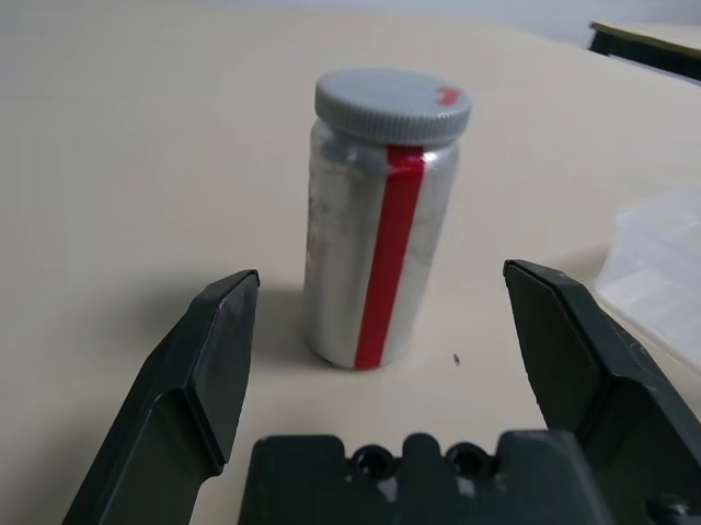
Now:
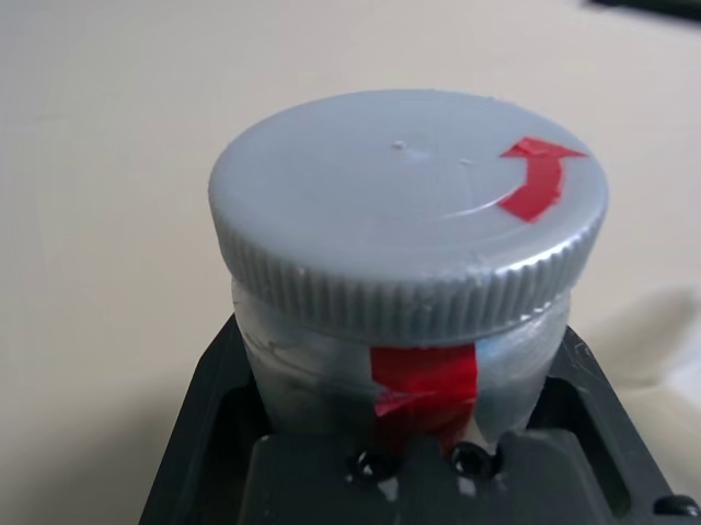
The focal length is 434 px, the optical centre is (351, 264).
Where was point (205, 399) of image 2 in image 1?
on the gripper
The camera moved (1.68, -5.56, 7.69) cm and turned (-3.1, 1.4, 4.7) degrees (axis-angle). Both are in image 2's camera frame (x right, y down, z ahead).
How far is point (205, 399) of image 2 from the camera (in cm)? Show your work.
Same point in image 1: it moves with the camera, so can't triangulate
Depth ≈ 7.9 cm
